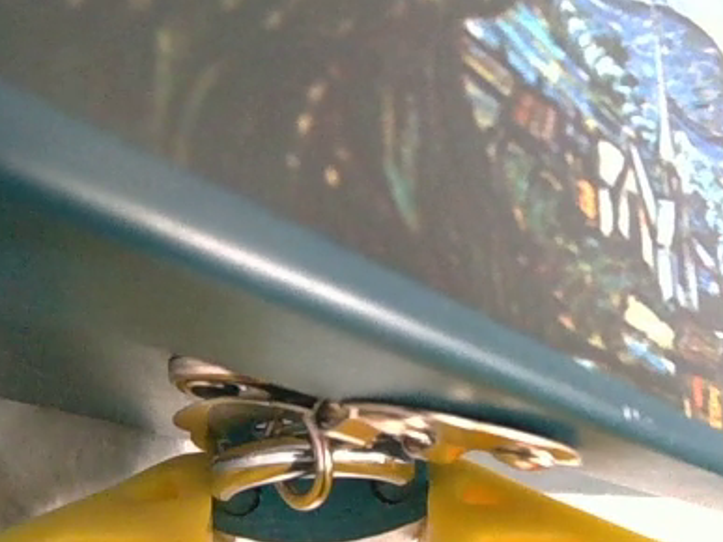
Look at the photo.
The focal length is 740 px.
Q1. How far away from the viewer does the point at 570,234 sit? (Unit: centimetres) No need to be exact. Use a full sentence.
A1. The point at 570,234 lies at roughly 7 centimetres from the camera.

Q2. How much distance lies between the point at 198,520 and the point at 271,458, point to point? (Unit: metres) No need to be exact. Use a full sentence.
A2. Measured in 3D, the distance from the point at 198,520 to the point at 271,458 is 0.01 metres.

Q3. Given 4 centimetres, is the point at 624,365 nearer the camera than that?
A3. no

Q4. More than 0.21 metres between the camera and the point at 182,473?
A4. no

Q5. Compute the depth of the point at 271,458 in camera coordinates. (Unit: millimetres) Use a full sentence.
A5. The depth of the point at 271,458 is 77 millimetres.

